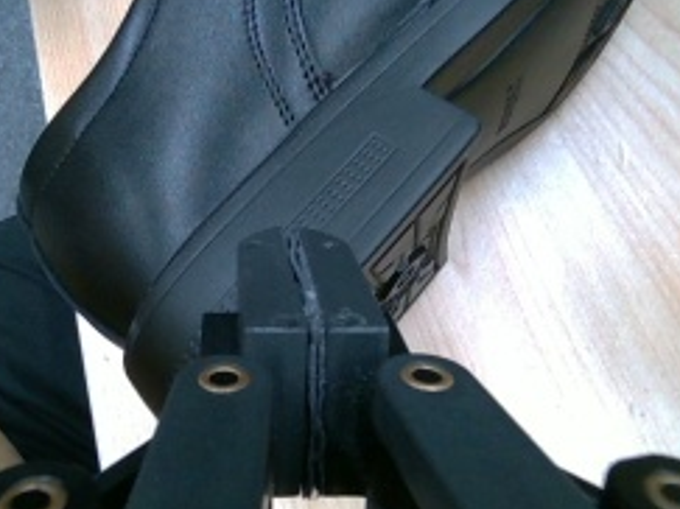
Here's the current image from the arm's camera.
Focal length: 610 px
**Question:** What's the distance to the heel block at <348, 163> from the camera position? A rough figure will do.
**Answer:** roughly 13 cm

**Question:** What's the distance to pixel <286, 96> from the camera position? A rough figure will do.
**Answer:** roughly 14 cm

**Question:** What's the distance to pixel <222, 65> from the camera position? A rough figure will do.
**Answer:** roughly 14 cm

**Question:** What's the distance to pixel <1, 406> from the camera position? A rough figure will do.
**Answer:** roughly 25 cm

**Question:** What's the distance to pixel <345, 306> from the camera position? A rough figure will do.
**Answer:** roughly 8 cm

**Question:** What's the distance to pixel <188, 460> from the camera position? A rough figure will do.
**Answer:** roughly 6 cm

